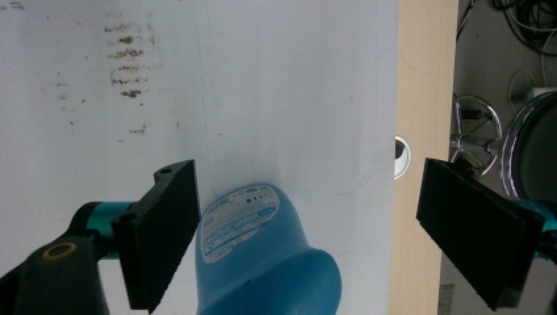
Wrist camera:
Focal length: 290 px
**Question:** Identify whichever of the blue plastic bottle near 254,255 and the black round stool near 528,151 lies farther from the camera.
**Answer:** The black round stool.

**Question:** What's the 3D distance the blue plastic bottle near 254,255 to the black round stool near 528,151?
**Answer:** Around 79.9 cm.

